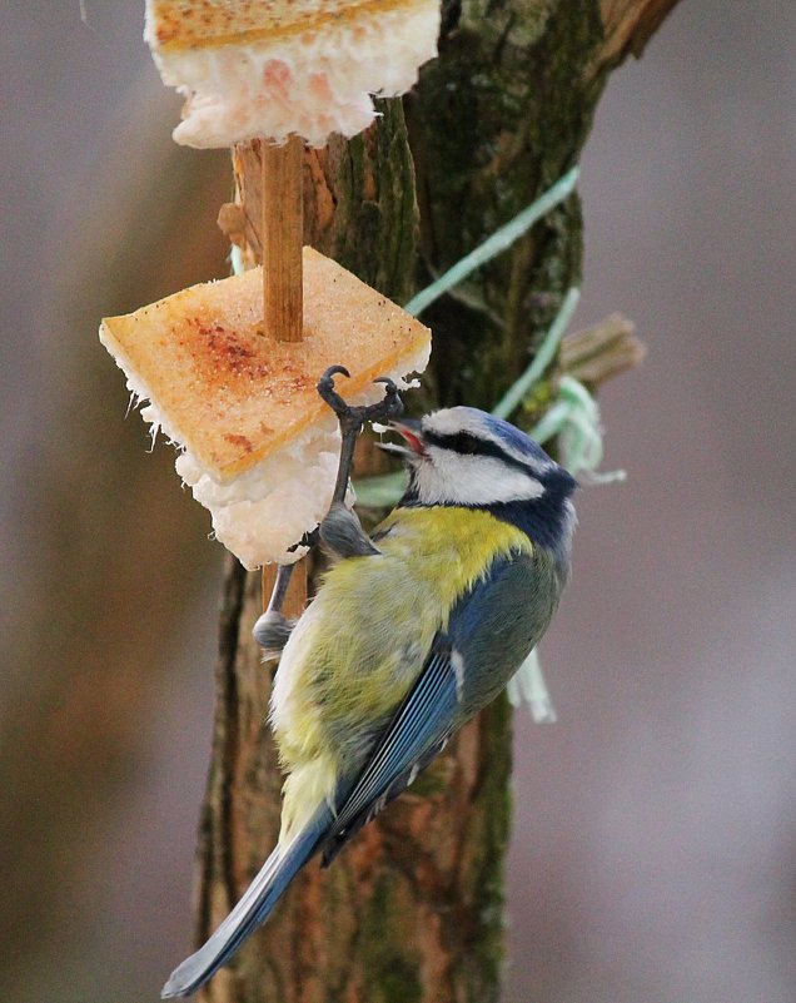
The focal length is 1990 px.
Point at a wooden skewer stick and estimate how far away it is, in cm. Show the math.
Pixel: (283, 308)
Edge pixels: (283, 147), (287, 616)
Apparent size = √((287 - 283)² + (616 - 147)²) = 469 px
Actual size ≈ 7.5 cm
Depth = focal length × actual size / apparent size = 1990 × 7.5 / 469 = 31.8 cm
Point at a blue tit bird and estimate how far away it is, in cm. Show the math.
Pixel: (403, 637)
Edge pixels: (188, 993), (523, 437)
Apparent size = √((523 - 188)² + (993 - 437)²) = 649 px
Actual size ≈ 12.6 cm
Depth = focal length × actual size / apparent size = 1990 × 12.6 / 649 = 38.6 cm
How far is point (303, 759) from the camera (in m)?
0.39
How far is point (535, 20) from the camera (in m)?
0.41
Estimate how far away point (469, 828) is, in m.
0.46
